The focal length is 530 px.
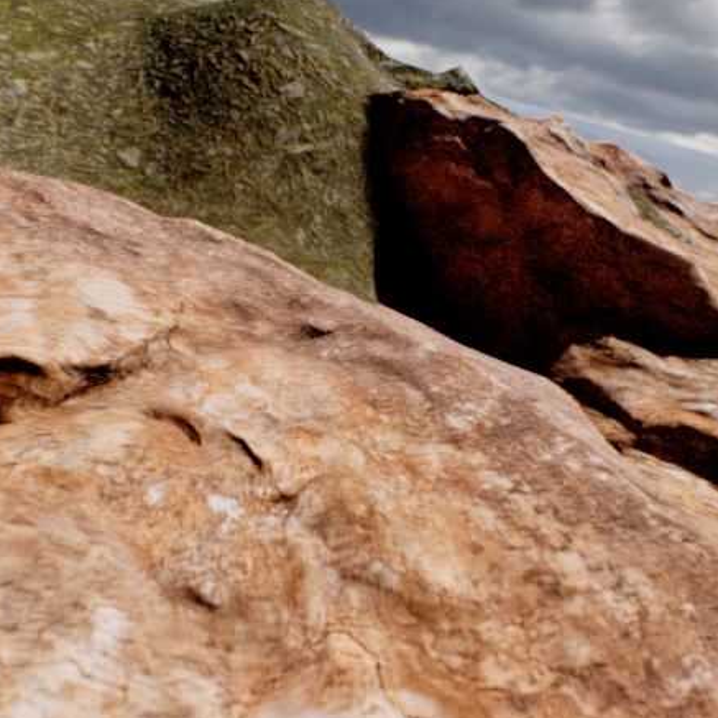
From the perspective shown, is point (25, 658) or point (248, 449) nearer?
point (25, 658)

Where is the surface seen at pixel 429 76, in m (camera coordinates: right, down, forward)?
(7.31, -29.92, 54.52)

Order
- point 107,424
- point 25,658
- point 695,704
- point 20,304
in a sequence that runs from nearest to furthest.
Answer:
point 25,658 < point 695,704 < point 107,424 < point 20,304

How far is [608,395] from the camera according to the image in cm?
2519

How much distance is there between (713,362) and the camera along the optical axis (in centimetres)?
2737

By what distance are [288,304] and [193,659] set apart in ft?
41.6

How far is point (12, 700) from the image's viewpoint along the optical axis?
8.30 meters

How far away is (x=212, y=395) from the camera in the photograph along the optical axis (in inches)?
623

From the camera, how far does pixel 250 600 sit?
1127cm

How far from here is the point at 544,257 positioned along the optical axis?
2829cm

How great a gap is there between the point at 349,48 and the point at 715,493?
3331 centimetres

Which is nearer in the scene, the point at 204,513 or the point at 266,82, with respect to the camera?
the point at 204,513

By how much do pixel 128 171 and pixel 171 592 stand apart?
21845mm

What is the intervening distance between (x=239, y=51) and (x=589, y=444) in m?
29.2

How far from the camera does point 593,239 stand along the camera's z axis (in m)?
27.5

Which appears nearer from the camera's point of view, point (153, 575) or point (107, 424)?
point (153, 575)

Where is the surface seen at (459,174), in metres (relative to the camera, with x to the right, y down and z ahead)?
(5.70, -10.71, 30.26)

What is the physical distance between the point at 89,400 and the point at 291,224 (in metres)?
15.8

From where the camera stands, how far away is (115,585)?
1066cm

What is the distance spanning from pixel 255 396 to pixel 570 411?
14.0m

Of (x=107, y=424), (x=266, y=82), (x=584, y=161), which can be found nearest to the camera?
(x=107, y=424)

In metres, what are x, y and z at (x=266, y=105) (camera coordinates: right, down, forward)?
(-5.43, -14.83, 29.68)

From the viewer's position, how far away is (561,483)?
48.8 feet
